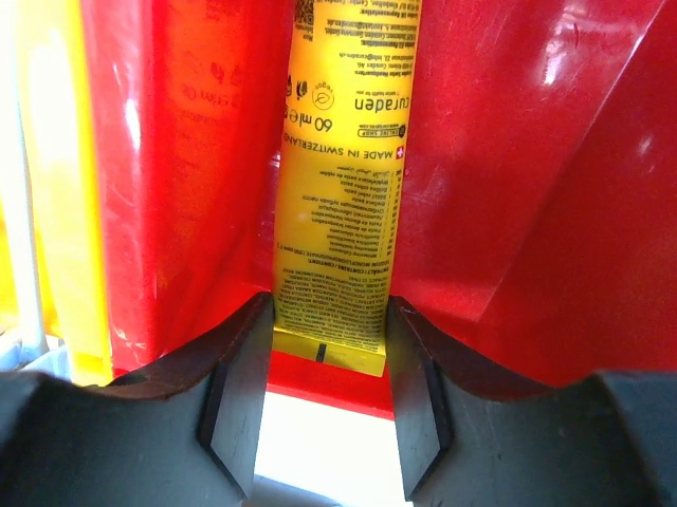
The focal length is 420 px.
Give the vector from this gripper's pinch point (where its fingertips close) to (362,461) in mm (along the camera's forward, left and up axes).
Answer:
(87, -18, -101)

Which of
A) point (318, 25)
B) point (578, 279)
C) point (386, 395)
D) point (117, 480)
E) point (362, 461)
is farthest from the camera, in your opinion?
point (362, 461)

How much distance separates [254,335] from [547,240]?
0.329 ft

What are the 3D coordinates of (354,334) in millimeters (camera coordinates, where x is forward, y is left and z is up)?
(129, -6, -26)

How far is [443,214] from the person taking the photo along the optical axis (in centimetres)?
14.8

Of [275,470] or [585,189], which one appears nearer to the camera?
[275,470]

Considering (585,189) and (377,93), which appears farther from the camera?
(585,189)

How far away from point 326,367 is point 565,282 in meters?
0.082

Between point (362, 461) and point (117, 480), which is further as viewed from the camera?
point (362, 461)

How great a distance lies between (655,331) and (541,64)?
7.8 centimetres

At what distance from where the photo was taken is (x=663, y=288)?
90 mm

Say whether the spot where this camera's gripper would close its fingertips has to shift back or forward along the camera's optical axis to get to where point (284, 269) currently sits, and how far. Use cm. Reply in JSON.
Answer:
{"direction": "back", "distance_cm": 2.6}

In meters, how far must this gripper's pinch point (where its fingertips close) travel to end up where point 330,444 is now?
0.122

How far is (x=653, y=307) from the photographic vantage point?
0.300 feet

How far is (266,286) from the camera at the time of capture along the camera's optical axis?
0.167 m

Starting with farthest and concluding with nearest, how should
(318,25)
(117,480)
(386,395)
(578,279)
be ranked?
1. (578,279)
2. (318,25)
3. (386,395)
4. (117,480)

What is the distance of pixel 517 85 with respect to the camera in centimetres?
12.3

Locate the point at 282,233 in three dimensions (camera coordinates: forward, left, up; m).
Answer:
(0.119, 0.015, 0.005)

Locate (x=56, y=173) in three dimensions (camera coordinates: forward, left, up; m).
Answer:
(0.067, 0.045, 0.013)

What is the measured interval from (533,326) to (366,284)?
58 millimetres

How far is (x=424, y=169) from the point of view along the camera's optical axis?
140 millimetres

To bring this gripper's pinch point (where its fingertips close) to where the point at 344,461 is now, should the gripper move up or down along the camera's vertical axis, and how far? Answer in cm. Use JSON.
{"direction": "down", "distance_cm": 10.3}

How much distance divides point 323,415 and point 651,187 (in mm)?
177

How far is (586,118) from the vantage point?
12.6cm

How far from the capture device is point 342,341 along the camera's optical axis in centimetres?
13.1

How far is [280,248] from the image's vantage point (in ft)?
0.396

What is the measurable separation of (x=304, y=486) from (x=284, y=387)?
199mm
